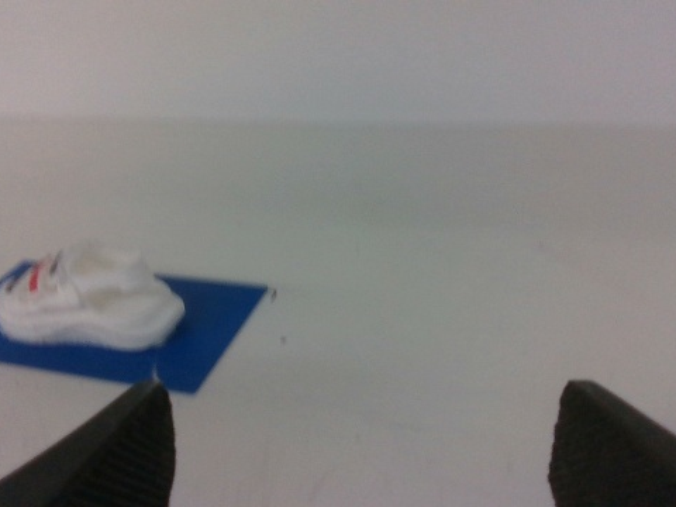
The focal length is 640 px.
Operator: whether pixel (355, 421) is farther from the viewer than pixel (41, 49)
(A) No
(B) Yes
Robot: A
Operator: Compare pixel (230, 123) with pixel (354, 442): which one is closer to the camera?
(A) pixel (354, 442)
(B) pixel (230, 123)
Robot: A
Operator: Give me the depth of pixel (421, 96).
(A) 633 millimeters
(B) 1181 millimeters
Robot: A
Operator: Pixel (57, 103) is how far from the camera?
(A) 755 millimeters
(B) 1061 millimeters
Robot: A
Operator: distance from camera to pixel (596, 299)?
(A) 175 millimeters
(B) 382 millimeters
(C) 832 millimeters
Robot: B
